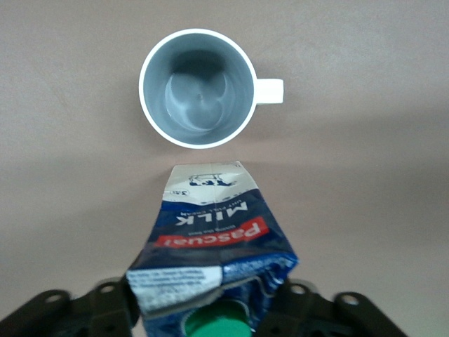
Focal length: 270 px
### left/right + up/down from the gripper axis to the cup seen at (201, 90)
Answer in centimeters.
Shift 1.5 centimeters left and 13.3 centimeters up.

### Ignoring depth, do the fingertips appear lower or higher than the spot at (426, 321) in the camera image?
The fingertips are higher in the camera image.

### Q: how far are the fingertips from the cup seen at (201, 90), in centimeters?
Around 18.1 centimeters, I'd say.

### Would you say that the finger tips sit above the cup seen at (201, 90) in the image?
No.

